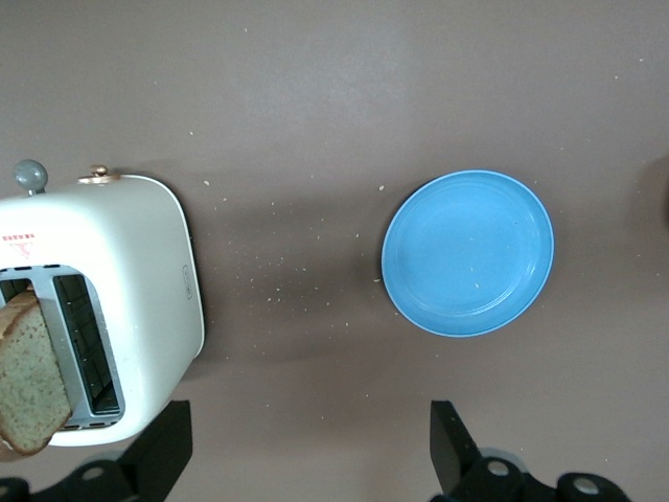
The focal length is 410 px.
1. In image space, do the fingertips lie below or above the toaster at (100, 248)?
Below.
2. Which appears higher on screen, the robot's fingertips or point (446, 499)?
The robot's fingertips.
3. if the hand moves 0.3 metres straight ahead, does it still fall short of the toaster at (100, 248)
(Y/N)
N.
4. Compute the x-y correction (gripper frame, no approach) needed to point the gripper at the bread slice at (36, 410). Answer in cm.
Left by 22.1 centimetres, then down by 6.9 centimetres.
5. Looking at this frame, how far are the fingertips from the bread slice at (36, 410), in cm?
Roughly 26.9 centimetres.
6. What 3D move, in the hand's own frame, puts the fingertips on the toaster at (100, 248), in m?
Left by 0.174 metres, then up by 0.054 metres, then forward by 0.154 metres.
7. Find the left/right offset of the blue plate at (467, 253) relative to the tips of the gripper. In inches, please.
Right by 6.4 inches.
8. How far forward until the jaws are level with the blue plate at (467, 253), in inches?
Roughly 12.6 inches.
